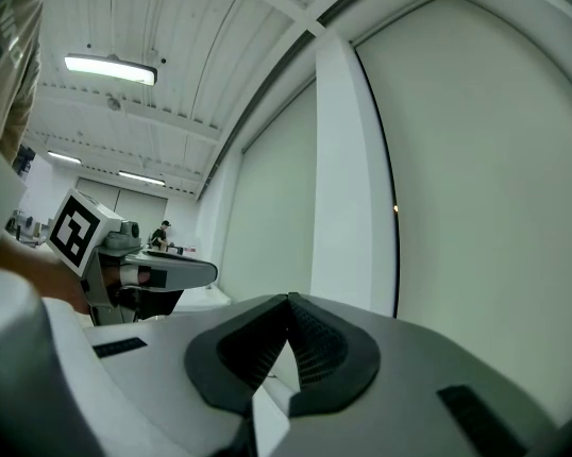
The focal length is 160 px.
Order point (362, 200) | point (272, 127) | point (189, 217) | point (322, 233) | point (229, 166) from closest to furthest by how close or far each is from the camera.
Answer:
point (362, 200), point (322, 233), point (272, 127), point (229, 166), point (189, 217)

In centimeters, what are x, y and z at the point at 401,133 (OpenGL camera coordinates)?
(42.9, 34.4, -45.5)

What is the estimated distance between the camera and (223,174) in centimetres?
202.3

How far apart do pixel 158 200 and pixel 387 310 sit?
21.862ft

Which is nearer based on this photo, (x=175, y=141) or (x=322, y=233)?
(x=322, y=233)

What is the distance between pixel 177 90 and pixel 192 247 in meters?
2.397

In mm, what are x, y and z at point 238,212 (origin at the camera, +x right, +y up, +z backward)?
(-521, 177, -1722)

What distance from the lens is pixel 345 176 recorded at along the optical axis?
1.543 ft

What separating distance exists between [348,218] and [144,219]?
6518 millimetres

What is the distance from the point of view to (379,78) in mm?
519

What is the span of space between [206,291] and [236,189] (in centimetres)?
125.3

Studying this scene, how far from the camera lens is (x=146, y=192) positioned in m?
4.457

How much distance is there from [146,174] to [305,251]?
16.424 ft

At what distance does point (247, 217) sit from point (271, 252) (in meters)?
0.586

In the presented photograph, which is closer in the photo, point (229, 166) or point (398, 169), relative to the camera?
point (398, 169)

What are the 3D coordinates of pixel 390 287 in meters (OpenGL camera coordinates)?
(0.313, -0.183, -0.425)

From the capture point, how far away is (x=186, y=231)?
5.080m

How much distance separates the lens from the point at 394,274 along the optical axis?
1.455 feet

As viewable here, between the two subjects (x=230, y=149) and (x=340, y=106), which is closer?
(x=340, y=106)

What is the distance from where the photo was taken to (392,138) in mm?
485

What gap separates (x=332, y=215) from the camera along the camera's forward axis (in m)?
0.492

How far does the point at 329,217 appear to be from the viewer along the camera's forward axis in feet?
1.644

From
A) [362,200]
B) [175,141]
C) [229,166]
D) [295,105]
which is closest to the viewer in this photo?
[362,200]
